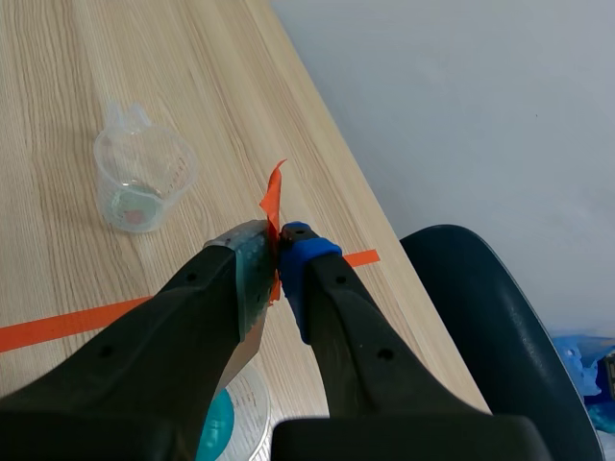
From this vantage point, how far off is the spot at pixel 441,336 in centimeters?

roughly 55.1cm

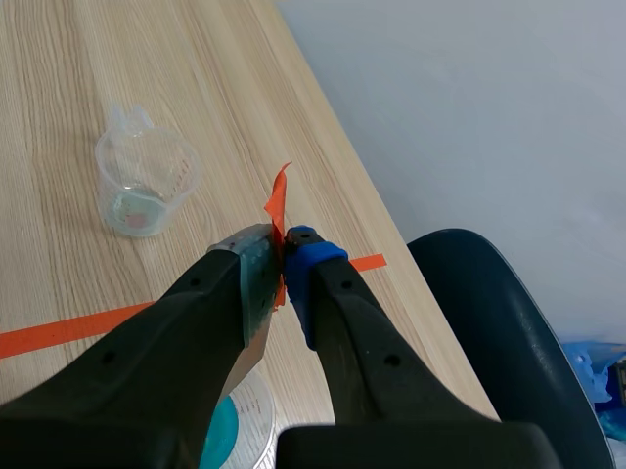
From this vantage point, how far off is the spot at pixel 239,214 in centimeters?

roughly 48.2cm

